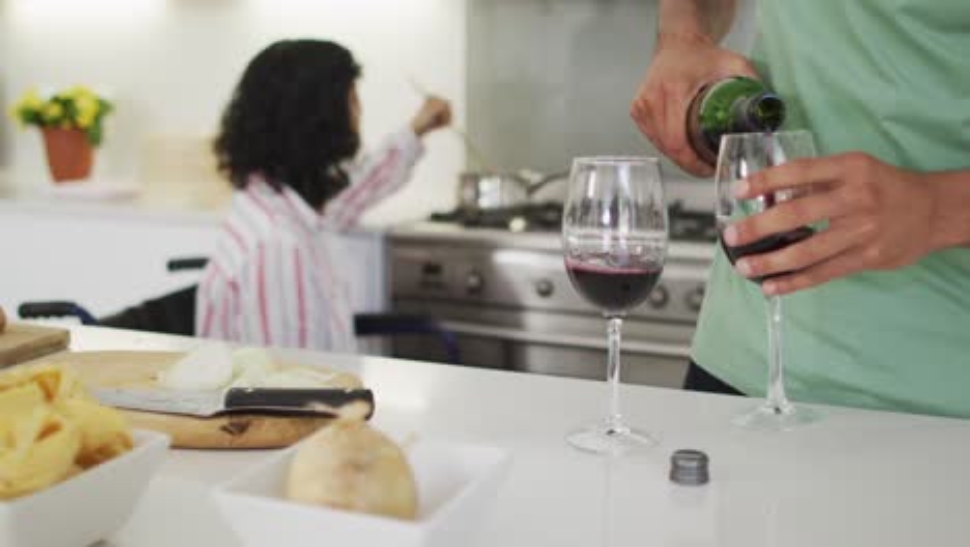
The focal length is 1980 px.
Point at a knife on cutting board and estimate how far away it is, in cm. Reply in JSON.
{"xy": [243, 400], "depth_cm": 141.0}
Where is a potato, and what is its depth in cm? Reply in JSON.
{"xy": [353, 471], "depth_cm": 109.9}
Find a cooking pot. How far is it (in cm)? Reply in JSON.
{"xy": [500, 189], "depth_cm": 332.3}
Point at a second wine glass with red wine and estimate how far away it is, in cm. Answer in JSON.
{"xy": [614, 266], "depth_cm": 140.9}
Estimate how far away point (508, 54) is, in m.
3.45
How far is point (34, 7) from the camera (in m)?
4.09
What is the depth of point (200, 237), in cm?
329.9
